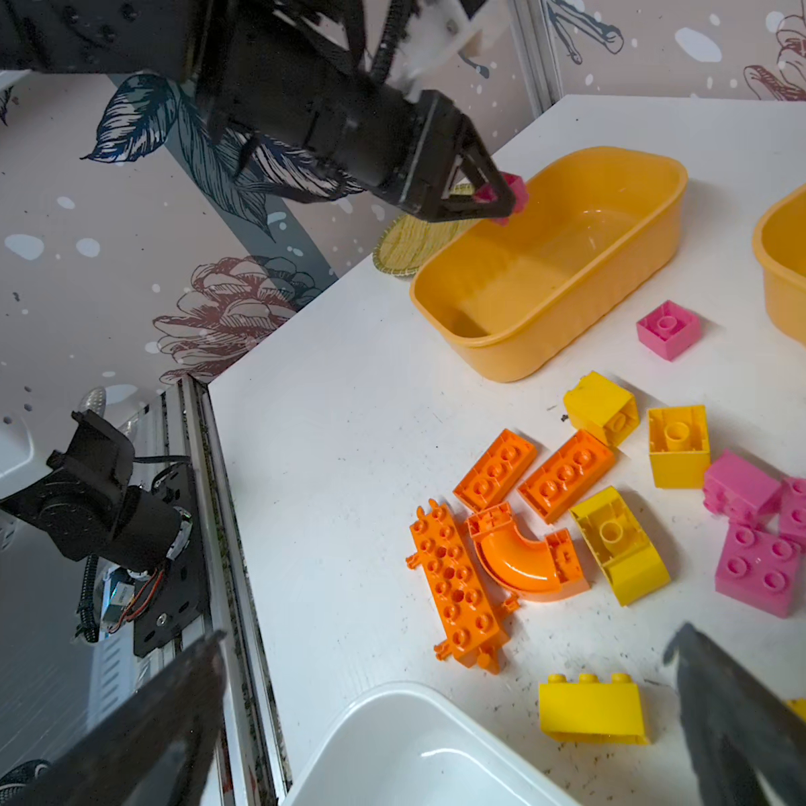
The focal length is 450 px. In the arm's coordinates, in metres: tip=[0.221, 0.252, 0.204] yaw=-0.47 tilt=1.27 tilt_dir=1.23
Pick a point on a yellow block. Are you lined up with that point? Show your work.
Yellow block: pixel (590, 709)
Where the gripper would land if lowered vertically: (603, 776)
Error right in the image ≈ 0.004 m
Error up in the image ≈ 0.020 m
Image right, in the arm's axes = (cos(yaw), sin(yaw)) = (cos(-0.47), sin(-0.47)) = (0.892, -0.453)
Image up, in the arm's axes = (-sin(yaw), cos(yaw)) = (0.453, 0.892)
Move = error right × image right + error up × image up = 0.004 × (0.892, -0.453) + 0.020 × (0.453, 0.892) = (0.013, 0.016) m
Goal = tip + move = (0.221, 0.252) + (0.013, 0.016) = (0.234, 0.268) m
Distance to move = √(0.013² + 0.016²) = 0.021 m
Lined up (within 0.02 m)? 0.021 ≥ 0.02, so no
